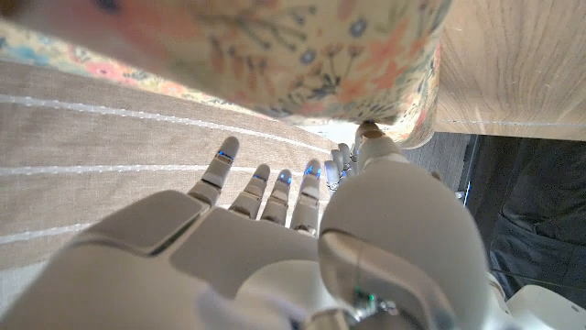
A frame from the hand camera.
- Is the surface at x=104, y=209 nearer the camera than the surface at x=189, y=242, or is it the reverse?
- The surface at x=189, y=242 sits closer.
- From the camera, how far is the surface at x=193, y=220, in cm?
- The camera is 6.8 cm from the surface at x=193, y=220.
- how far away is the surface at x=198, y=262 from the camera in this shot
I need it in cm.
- The depth is 5.7 cm.
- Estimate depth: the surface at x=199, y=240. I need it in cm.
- 6.2 cm from the camera.
